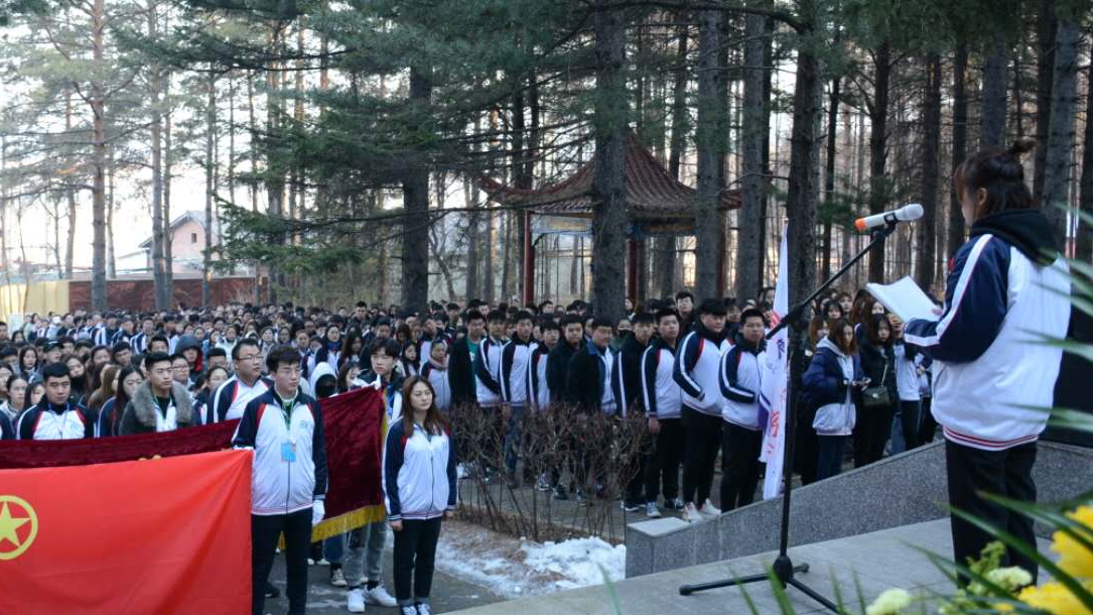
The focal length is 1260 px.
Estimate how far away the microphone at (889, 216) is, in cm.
527.0
